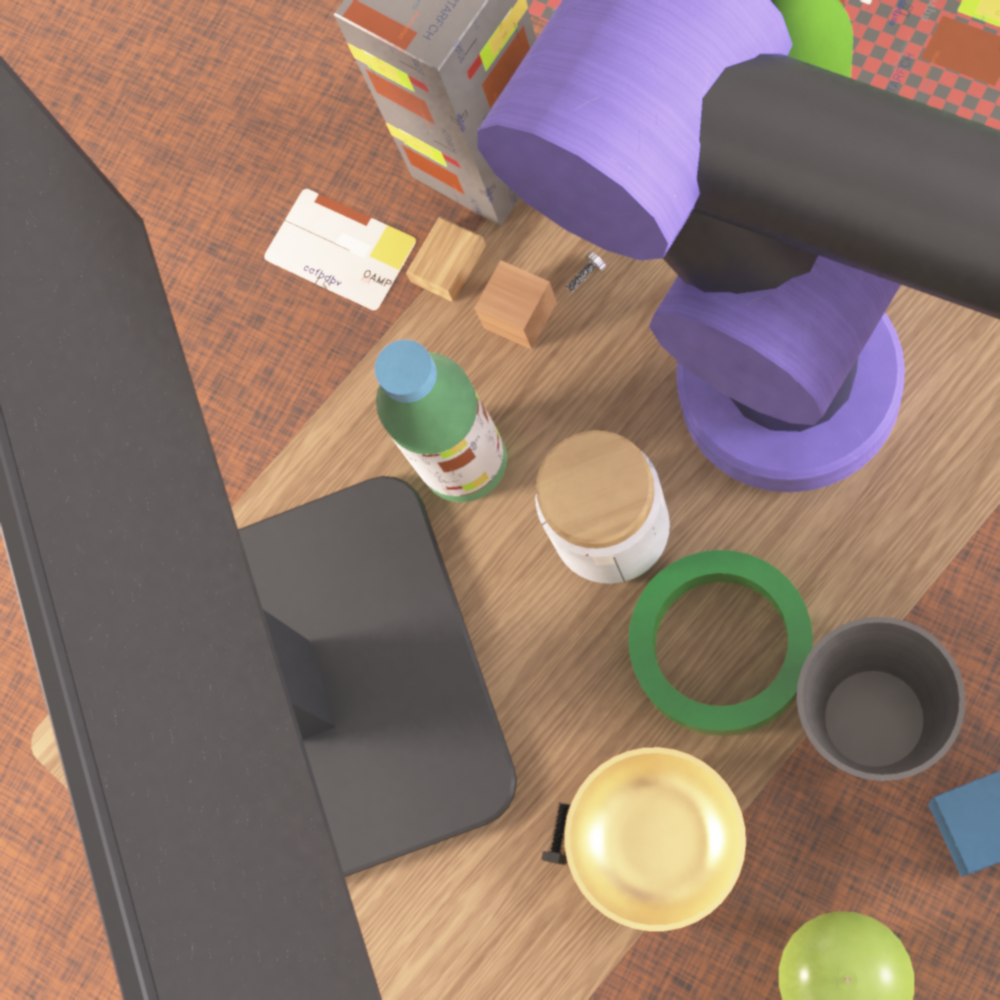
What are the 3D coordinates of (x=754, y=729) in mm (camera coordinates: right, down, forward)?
(144, 130, 974)

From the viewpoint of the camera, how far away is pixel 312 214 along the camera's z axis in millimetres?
1108

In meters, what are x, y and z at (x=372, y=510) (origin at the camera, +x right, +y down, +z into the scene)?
(-0.077, 0.006, 1.039)

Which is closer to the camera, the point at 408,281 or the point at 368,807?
the point at 368,807

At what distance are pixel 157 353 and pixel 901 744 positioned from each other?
1.500 ft

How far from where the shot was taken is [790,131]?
2.380 feet

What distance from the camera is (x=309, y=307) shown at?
1.09 m

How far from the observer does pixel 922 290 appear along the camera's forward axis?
0.76m

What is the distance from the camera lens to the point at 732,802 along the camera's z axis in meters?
0.94

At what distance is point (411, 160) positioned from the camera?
3.516 ft

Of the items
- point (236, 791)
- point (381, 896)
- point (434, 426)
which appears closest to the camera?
point (236, 791)

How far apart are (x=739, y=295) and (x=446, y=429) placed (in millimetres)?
186

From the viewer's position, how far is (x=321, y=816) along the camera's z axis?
844 millimetres

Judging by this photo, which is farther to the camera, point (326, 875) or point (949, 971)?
point (949, 971)

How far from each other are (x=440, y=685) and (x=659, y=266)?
0.29m

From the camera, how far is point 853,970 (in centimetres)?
87.4

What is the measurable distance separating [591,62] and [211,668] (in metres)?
0.30
